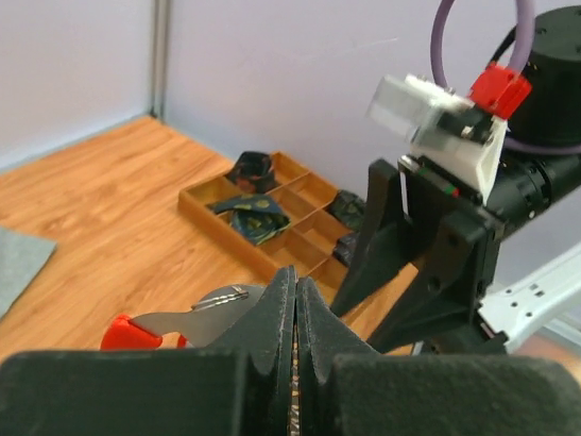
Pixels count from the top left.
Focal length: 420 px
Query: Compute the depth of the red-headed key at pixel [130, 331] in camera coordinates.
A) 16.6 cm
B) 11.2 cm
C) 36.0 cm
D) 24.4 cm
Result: A
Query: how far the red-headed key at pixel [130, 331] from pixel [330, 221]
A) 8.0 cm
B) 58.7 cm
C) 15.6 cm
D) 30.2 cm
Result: B
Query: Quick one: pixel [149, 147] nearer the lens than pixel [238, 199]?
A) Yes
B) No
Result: B
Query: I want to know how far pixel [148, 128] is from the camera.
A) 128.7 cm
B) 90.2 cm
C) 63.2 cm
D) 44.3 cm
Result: B
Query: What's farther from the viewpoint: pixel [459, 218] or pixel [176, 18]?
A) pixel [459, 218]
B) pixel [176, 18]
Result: B
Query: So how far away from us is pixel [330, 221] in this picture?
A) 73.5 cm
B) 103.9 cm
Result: A
